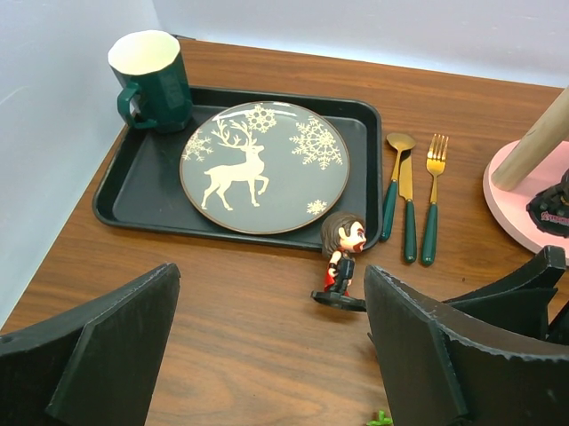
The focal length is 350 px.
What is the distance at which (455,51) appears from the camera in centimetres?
55.0

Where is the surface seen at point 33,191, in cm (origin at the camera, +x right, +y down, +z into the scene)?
(-31.1, -3.0, 41.5)

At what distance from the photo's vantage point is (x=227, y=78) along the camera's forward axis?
555 millimetres

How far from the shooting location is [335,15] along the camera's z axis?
0.54 meters

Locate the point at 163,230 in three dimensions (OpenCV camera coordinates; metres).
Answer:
(-0.144, 0.016, 0.392)

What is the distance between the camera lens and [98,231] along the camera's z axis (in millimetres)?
414

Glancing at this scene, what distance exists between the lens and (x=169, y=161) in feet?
1.53

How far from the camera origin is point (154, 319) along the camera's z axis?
0.391 feet

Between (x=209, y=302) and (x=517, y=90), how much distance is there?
0.56 m

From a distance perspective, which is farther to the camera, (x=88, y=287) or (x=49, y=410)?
(x=88, y=287)

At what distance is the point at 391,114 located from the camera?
0.51 m

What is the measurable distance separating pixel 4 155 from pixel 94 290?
176 millimetres

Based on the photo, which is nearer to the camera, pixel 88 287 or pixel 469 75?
pixel 88 287

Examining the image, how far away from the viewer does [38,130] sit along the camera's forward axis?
0.41m

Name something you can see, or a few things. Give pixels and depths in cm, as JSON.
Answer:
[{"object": "caped toy", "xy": [342, 257], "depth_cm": 34.2}, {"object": "tray", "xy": [134, 186], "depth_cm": 44.5}]

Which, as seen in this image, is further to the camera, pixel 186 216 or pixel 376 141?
pixel 376 141

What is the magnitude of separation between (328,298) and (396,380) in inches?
8.67

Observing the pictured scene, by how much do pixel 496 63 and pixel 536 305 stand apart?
0.48m
